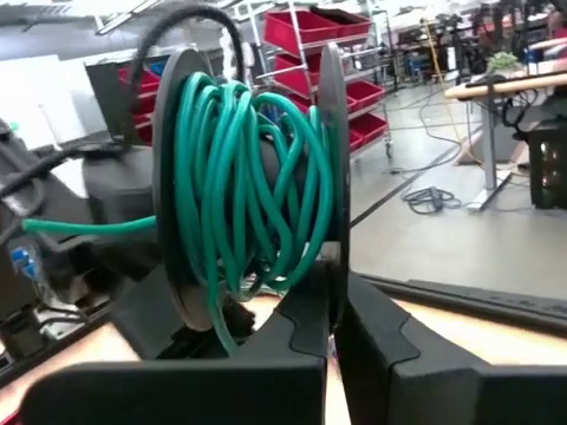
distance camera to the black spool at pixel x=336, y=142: 3.4 inches
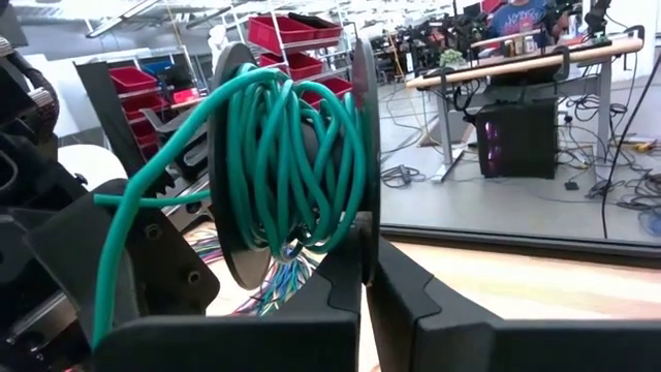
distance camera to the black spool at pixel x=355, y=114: 3.6 inches
